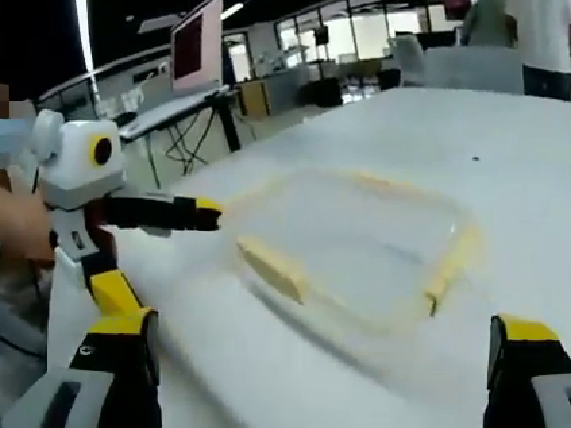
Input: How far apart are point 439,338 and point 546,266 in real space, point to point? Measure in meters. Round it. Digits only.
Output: 0.12
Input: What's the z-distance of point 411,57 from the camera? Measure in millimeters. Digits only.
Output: 1900
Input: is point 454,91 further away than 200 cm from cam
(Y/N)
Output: N
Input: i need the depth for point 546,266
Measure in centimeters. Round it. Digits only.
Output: 16
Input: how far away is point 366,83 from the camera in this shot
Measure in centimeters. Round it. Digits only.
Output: 455
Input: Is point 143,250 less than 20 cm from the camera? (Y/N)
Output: N
